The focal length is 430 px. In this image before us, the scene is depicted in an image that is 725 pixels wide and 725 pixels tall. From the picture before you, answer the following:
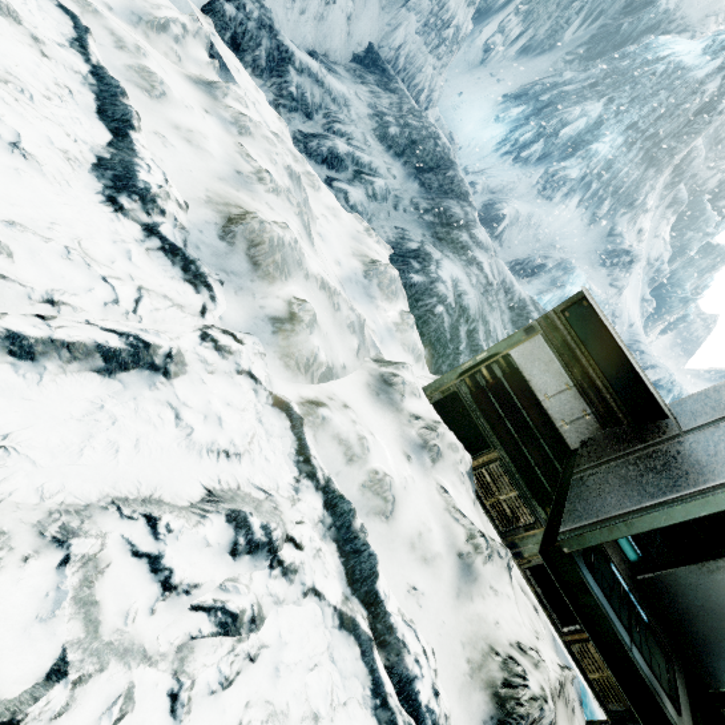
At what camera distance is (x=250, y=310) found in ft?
18.6

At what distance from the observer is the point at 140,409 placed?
346 centimetres

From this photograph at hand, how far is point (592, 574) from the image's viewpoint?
15.1 ft

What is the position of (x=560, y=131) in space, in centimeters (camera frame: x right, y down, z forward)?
(1255, -1468, 2860)

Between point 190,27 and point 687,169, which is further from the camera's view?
point 687,169

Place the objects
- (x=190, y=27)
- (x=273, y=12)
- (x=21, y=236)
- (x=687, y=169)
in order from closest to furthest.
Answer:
(x=21, y=236) → (x=190, y=27) → (x=273, y=12) → (x=687, y=169)

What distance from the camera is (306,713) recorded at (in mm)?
3095

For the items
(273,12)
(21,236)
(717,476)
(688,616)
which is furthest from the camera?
(273,12)

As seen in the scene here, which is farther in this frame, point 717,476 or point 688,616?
point 688,616

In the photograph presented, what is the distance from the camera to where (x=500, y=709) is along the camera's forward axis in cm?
499

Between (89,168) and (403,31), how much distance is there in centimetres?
2045

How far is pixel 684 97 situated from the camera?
2835 cm

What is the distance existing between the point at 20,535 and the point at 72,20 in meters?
7.37

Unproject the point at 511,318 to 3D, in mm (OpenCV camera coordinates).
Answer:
(5568, -1609, 16464)

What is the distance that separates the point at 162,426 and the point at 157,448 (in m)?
0.24

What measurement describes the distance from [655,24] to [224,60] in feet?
118

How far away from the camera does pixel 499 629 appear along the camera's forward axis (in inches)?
230

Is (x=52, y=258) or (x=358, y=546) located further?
(x=358, y=546)

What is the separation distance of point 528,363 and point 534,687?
478 centimetres

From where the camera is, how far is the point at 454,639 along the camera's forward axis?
5257 millimetres

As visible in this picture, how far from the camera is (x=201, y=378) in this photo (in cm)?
422

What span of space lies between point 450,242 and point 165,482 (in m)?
13.3

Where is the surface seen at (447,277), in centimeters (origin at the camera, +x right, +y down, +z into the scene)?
(245, -245, 1271)
